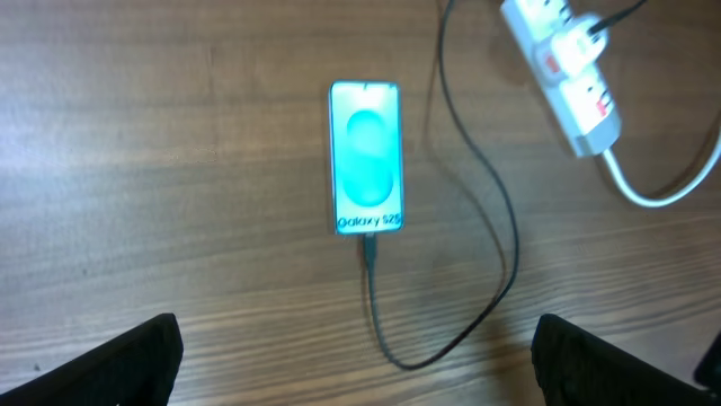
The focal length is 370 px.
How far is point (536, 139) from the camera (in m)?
0.423
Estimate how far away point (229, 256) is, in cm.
33.2
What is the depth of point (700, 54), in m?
0.496
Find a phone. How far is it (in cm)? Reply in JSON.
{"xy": [364, 102], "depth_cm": 35.3}
